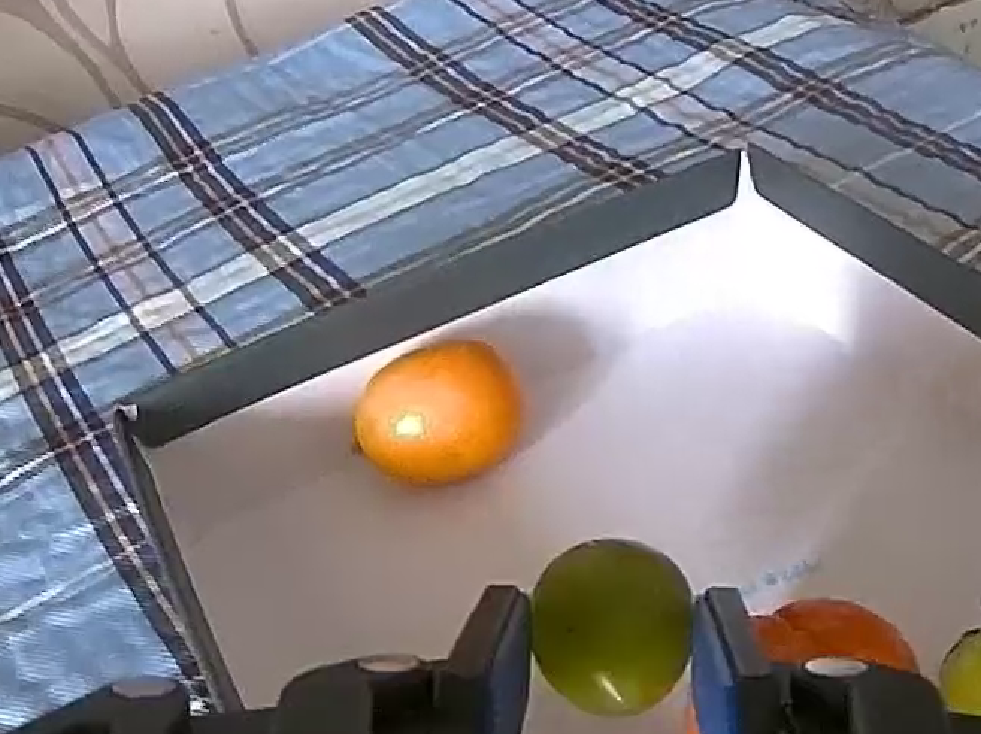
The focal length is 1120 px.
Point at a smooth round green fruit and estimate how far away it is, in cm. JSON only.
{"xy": [611, 606], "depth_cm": 15.5}
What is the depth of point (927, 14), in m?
0.92
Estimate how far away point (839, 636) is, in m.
0.18
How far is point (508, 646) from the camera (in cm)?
12.3
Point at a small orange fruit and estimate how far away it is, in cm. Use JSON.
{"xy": [436, 418], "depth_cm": 24.1}
